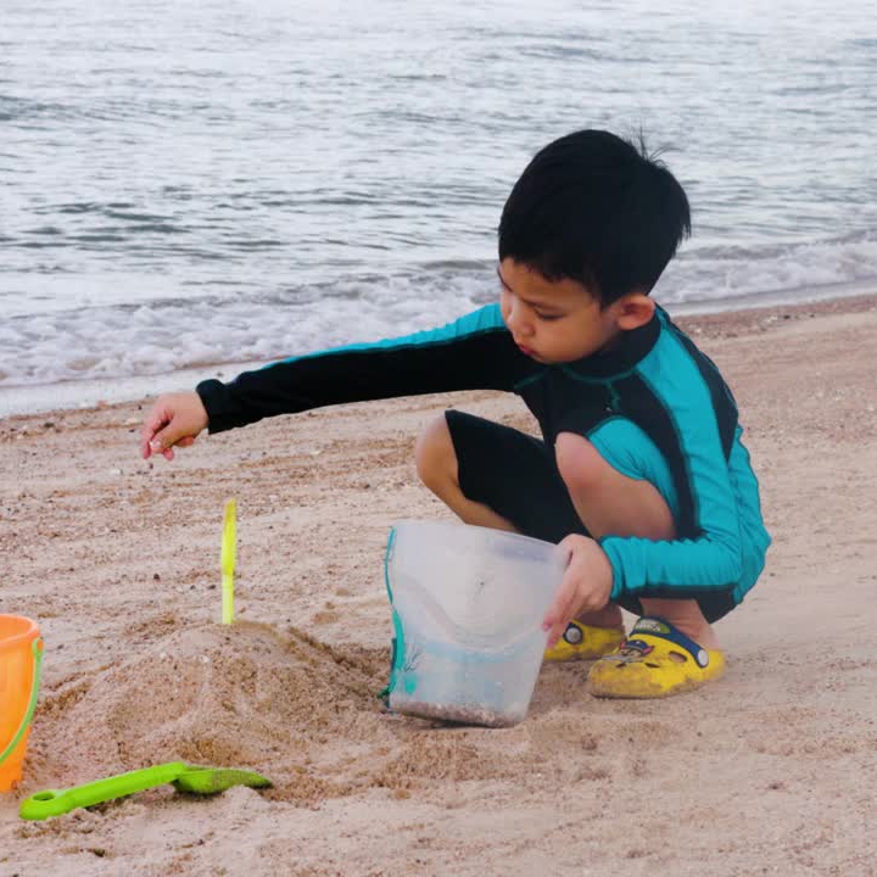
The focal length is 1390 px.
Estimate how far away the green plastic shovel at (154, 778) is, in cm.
218.8
